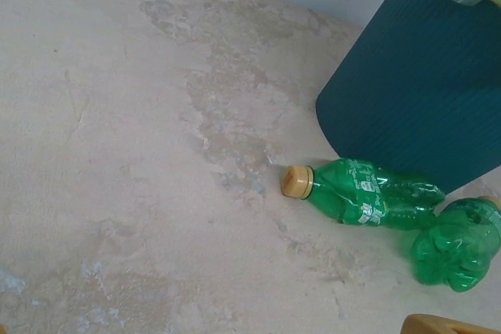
The width of the yellow cap at (297, 181) is 3.0 cm.
Judging from the image, the green bottle at (355, 191) is about 15.3 cm long.
Taking depth into account, the green bottle at (355, 191) and the yellow cap at (297, 181) are 5.6 cm apart.
